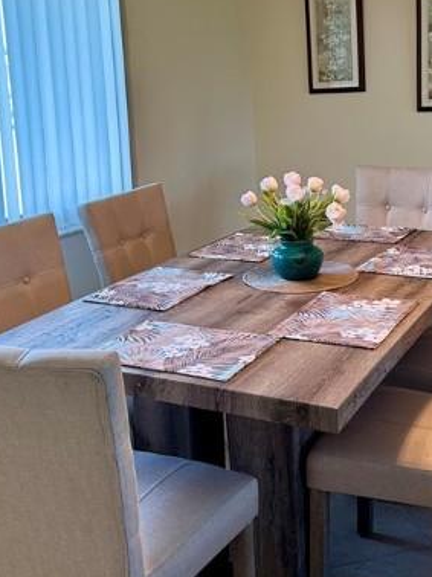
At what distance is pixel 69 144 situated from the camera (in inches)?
128

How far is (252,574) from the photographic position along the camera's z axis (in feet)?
6.31

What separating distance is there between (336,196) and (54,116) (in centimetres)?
137

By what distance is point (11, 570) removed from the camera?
5.27ft

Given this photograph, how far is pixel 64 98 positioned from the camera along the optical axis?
10.5 ft

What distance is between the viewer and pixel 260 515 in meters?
2.06

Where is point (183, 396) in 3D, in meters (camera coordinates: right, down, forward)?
(-0.07, 0.23, 1.72)

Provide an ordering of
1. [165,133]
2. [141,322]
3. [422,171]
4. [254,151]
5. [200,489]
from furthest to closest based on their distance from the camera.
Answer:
[254,151], [165,133], [422,171], [141,322], [200,489]

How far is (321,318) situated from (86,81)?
1802 mm

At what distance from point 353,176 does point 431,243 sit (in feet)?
5.48

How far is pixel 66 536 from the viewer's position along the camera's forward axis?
1.50 metres

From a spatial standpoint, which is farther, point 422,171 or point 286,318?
point 422,171

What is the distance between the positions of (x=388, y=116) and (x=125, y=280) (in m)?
2.24

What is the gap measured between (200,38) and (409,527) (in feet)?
8.95

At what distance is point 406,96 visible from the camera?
4.07 m

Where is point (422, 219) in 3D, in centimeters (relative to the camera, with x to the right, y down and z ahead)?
(88, -30, 319)

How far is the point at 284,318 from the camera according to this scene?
6.95ft

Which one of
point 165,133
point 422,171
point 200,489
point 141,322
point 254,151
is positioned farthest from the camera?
point 254,151

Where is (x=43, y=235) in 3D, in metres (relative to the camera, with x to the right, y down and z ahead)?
(-0.58, -0.18, 2.57)

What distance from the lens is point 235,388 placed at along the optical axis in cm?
167

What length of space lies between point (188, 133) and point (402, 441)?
249cm

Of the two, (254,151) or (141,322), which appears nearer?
(141,322)
